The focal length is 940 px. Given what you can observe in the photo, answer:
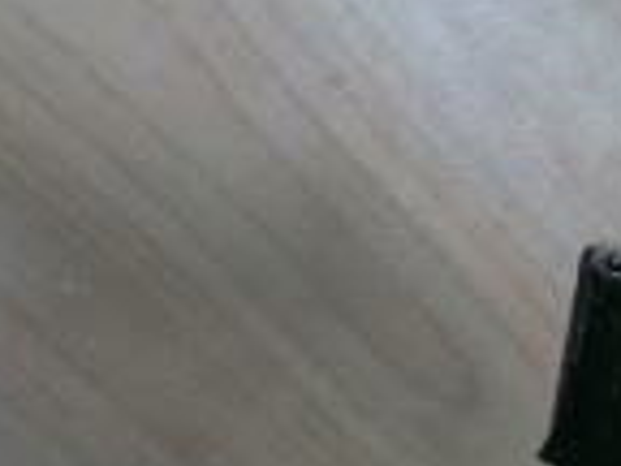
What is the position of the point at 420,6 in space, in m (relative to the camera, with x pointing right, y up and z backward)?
(0.013, 0.028, -0.124)

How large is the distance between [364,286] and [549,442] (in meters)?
0.04

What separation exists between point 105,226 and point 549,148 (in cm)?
5.9

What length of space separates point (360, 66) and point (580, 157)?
32mm

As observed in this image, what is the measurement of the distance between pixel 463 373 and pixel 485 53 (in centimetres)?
4.4

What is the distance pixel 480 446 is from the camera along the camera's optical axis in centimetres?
14.1

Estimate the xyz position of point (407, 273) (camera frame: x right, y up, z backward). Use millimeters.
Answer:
(12, -6, -132)

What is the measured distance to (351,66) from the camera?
12.4 centimetres

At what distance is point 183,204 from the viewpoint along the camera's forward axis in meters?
0.12

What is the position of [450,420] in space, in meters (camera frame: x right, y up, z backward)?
(0.019, -0.027, -0.139)

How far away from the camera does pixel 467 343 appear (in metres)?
0.14

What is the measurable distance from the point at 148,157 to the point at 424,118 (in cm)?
3.6

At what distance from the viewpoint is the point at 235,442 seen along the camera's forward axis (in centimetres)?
13.3

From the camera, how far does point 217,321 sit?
0.420 feet

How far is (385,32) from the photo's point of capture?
0.406 feet

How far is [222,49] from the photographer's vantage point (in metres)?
0.12

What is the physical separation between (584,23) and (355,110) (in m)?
0.03

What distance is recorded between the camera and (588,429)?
9.8 centimetres
